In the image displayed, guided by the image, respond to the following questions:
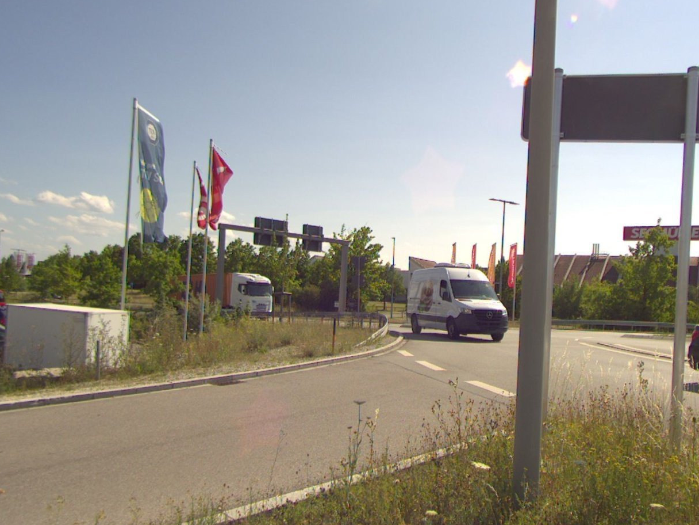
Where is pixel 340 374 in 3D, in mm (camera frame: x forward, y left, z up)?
(9790, 159, -1873)

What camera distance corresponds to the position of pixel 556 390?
819cm

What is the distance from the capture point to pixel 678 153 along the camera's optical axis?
4.13m

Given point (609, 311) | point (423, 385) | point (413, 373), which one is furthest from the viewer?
point (609, 311)

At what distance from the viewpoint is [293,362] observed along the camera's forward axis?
10.8 meters

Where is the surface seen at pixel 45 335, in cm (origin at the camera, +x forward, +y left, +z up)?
(1391, 734, -169)

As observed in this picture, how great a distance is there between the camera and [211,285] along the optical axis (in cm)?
5146

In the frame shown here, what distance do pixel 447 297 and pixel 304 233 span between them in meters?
27.9

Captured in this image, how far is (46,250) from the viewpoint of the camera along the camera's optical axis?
178ft

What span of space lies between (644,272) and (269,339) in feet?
141

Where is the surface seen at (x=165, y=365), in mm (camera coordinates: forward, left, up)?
(10970, 3533, -1911)

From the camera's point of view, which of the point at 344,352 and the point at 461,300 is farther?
the point at 461,300

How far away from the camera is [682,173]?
412cm

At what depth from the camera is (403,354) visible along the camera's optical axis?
12.7m

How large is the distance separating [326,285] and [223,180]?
4432 centimetres

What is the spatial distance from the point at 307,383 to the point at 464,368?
3490 mm

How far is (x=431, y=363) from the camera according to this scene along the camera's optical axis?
11.3 metres

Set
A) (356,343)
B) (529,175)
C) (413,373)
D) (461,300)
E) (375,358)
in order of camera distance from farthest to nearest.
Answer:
(461,300), (356,343), (375,358), (413,373), (529,175)

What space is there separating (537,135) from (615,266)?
52.2m

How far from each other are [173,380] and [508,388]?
16.5 ft

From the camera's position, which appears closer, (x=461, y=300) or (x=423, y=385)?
(x=423, y=385)

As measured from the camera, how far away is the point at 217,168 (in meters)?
22.4

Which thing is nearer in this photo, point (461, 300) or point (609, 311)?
point (461, 300)
